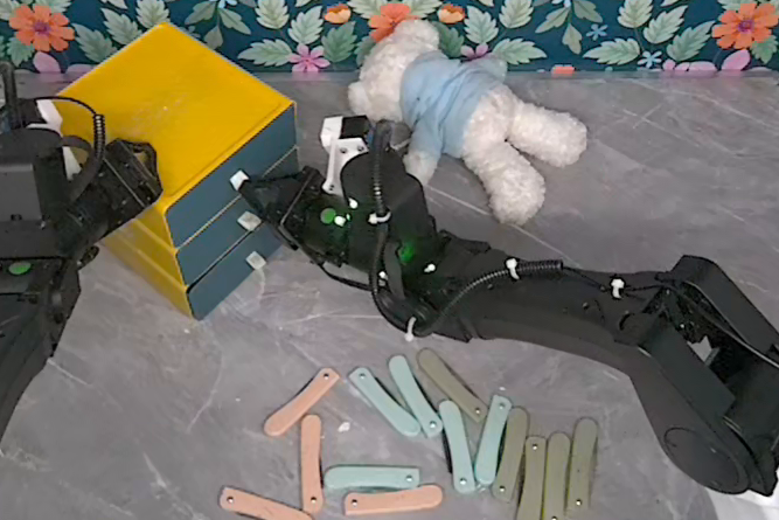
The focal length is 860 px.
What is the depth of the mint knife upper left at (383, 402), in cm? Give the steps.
Edge pixels: (352, 369), (414, 436)
Real span ≈ 9.5 cm
Span in pixels = √((414 - 352)² + (436 - 369)²) = 91 px
Depth = focal length × real span / span in pixels = 860 × 9.5 / 91 = 89.8 cm
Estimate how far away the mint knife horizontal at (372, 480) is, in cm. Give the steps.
Edge pixels: (324, 480), (421, 480)
Real span ≈ 9.8 cm
Span in pixels = 421 - 324 = 97 px
Depth = focal length × real span / span in pixels = 860 × 9.8 / 97 = 86.9 cm
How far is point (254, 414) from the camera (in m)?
0.912
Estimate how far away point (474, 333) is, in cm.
70.0
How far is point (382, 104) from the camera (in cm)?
112.0
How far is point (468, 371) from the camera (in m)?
0.951
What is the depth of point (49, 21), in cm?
118.2
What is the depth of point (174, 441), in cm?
90.3
